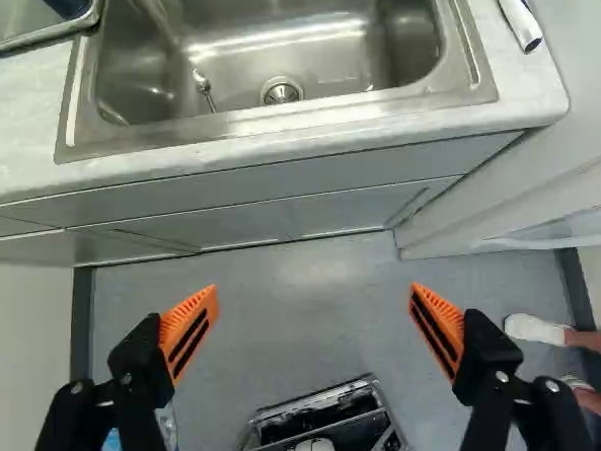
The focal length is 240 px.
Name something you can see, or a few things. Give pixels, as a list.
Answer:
- tray (38, 35)

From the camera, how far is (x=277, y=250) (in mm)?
1211

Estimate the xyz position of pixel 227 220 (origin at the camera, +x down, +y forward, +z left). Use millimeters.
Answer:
(-13, 644, 190)

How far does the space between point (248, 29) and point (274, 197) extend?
440 millimetres

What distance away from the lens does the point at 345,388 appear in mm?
979

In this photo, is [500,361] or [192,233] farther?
[192,233]

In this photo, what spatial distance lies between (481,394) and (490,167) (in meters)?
0.502

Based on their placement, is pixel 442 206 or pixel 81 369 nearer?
pixel 442 206

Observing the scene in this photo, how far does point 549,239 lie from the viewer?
0.418 meters

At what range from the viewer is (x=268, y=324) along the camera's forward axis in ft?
3.752

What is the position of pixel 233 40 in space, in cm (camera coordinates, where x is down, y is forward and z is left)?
(-46.0, 62.2, 16.5)

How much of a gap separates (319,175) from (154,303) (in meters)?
1.200

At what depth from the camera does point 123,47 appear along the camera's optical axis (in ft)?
1.475

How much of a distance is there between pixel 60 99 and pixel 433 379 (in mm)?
1448

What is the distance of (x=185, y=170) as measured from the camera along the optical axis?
362 millimetres

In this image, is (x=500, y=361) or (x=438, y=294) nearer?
(x=500, y=361)

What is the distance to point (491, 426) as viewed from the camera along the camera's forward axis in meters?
0.080

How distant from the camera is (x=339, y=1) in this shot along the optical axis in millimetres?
573
